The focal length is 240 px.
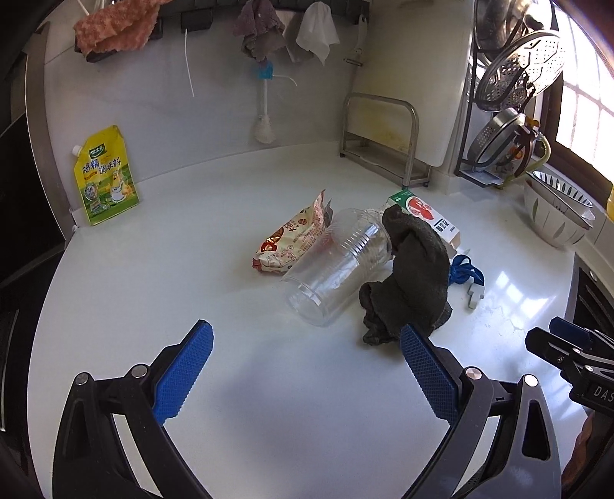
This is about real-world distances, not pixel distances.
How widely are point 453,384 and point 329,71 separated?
0.573m

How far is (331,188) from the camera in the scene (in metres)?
0.408

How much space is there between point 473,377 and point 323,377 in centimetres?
12.2

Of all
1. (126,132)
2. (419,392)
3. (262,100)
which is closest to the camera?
(419,392)

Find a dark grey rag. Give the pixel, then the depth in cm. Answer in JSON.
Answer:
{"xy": [407, 276], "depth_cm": 18.6}

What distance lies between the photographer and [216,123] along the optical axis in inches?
15.48

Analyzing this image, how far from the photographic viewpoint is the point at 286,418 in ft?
0.449

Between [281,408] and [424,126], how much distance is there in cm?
43.9

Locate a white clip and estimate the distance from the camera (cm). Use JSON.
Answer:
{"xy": [475, 294], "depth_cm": 21.2}

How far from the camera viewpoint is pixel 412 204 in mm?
286

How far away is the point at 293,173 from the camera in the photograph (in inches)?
18.29

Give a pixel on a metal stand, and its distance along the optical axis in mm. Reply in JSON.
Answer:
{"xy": [414, 136], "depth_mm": 342}

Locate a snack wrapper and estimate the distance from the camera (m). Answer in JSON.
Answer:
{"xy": [296, 241], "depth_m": 0.236}

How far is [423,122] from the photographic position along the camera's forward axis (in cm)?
32.3

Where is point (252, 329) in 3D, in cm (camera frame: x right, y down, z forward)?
(-4.7, 6.3, 19.4)

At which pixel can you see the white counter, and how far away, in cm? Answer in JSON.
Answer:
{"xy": [230, 384], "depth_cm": 15.4}

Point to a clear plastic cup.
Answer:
(329, 269)

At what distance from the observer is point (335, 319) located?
204 mm

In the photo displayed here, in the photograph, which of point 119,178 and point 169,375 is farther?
point 119,178

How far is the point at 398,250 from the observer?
195 millimetres

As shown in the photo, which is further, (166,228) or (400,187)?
(400,187)

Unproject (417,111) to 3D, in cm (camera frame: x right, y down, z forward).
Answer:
(19.4, -25.6, 32.3)

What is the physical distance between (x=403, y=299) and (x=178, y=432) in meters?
0.216
